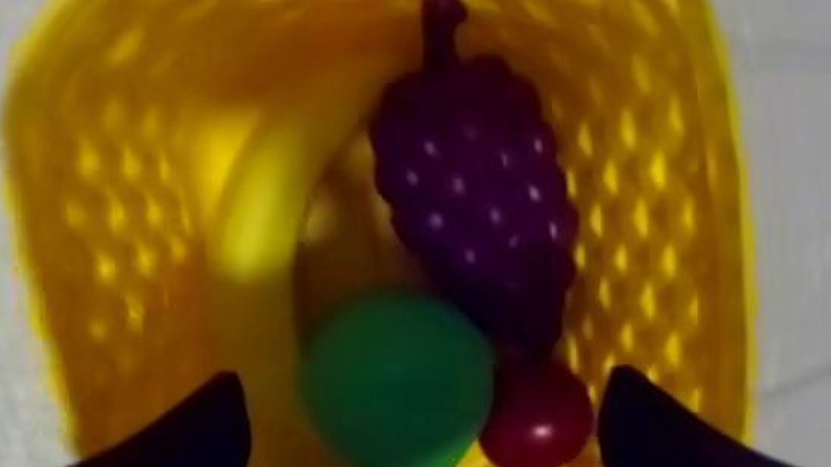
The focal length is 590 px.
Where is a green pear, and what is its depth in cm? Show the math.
Position in the image: (395, 382)
Edges: (338, 312), (462, 455)
Span in pixels = √((462 − 338)² + (455 − 312)²) = 189 px
Actual span ≈ 5.7 cm
Distance from the camera = focal length × actual span / span in pixels = 590 × 5.7 / 189 = 17.8 cm
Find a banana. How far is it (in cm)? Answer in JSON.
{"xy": [258, 203], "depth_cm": 17.0}
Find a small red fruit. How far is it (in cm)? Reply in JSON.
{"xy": [537, 419], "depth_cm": 17.8}
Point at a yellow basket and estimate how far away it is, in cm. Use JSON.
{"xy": [103, 203], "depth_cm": 12.7}
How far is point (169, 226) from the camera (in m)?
0.151
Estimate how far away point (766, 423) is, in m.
0.275
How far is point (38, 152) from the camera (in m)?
0.106
